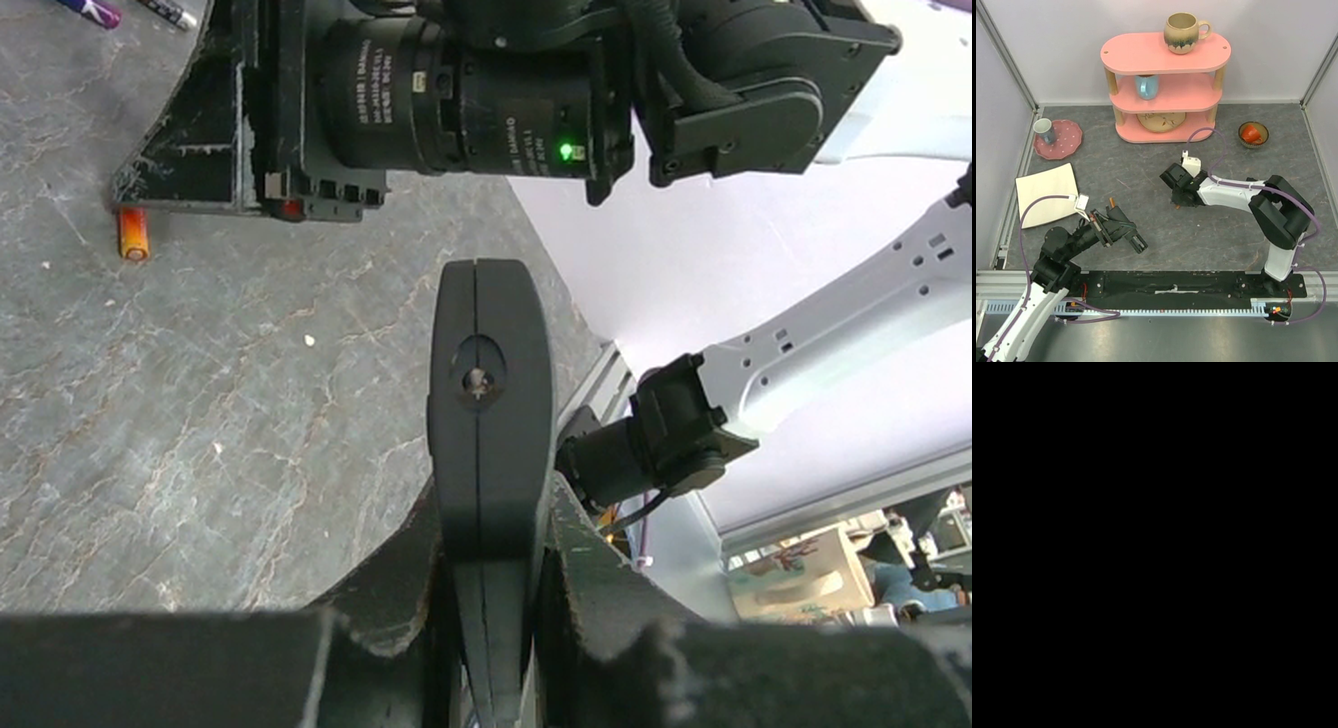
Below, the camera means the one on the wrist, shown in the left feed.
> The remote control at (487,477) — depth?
7.2 cm
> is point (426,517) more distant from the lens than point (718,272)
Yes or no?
no
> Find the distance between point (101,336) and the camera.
28.5 cm
